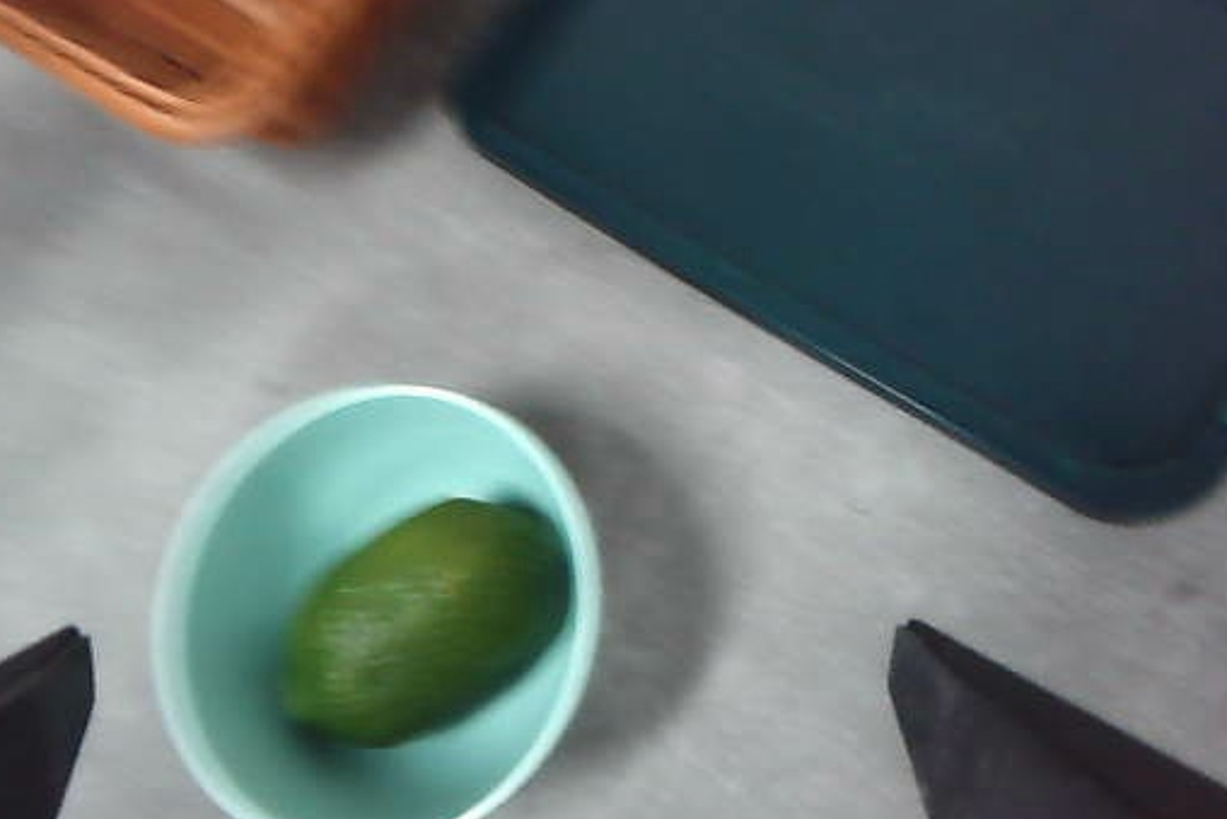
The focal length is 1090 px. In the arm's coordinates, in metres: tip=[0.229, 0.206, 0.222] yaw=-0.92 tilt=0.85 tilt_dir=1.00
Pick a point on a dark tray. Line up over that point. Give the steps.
Dark tray: pixel (914, 105)
Going straight down, the gripper lands at: (753, 784)
Gap right in the image ≈ 0.067 m
Gap up in the image ≈ 0.195 m
Image right, in the arm's axes = (cos(yaw), sin(yaw)) = (cos(-0.92), sin(-0.92)) = (0.606, -0.796)
Image up, in the arm's axes = (-sin(yaw), cos(yaw)) = (0.796, 0.606)
Move = gap right × image right + gap up × image up = 0.067 × (0.606, -0.796) + 0.195 × (0.796, 0.606) = (0.196, 0.065) m
Target = tip + move = (0.229, 0.206) + (0.196, 0.065) = (0.425, 0.271) m
Distance to move = √(0.196² + 0.065²) = 0.206 m
Lined up to begin with (within 0.02 m)? 0.206 ≥ 0.02, so no
